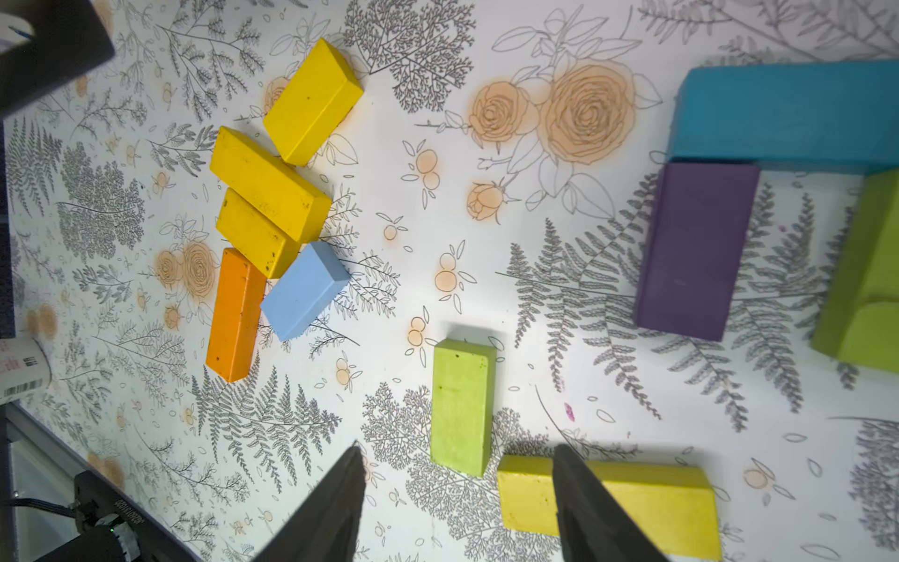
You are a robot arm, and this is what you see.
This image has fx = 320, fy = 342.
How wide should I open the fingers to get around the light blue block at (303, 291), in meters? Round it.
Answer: 0.03
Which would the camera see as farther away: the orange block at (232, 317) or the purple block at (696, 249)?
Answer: orange block
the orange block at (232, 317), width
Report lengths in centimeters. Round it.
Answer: 3
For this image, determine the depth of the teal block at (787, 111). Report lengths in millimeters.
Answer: 106
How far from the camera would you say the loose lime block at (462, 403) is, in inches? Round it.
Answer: 6
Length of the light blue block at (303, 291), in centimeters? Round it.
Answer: 6
